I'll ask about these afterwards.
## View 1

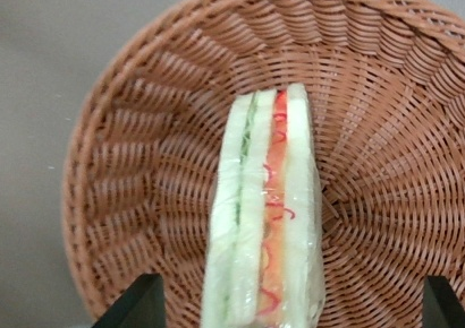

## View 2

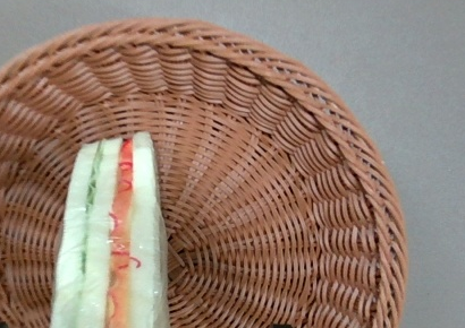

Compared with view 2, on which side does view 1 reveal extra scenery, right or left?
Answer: Left.
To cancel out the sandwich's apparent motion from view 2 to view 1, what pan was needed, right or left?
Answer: Right.
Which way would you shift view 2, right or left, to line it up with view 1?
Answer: Right.
